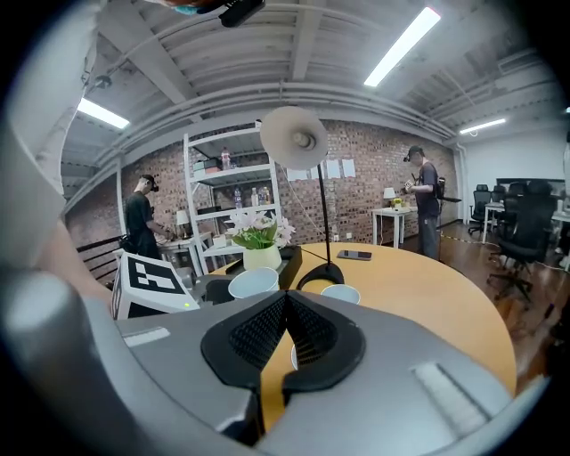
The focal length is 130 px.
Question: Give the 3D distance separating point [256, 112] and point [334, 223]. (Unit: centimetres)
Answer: 214.2cm

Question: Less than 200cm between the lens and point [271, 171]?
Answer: Yes.

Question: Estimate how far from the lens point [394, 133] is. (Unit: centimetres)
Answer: Its depth is about 190.5cm.

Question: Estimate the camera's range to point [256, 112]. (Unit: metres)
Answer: Estimated at 1.689m.

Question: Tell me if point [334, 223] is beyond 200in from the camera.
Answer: No.

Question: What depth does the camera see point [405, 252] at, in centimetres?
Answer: That's 48.4cm.

